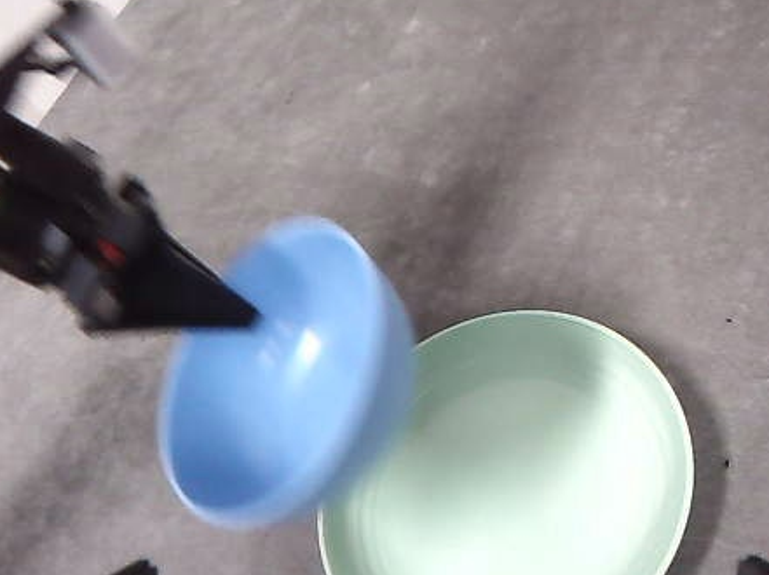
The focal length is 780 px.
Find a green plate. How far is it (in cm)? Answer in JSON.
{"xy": [511, 532], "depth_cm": 39.7}
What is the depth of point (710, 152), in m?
0.470
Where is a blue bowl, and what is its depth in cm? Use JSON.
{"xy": [279, 406], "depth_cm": 42.9}
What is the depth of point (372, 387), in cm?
33.3
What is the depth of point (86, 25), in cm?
34.7
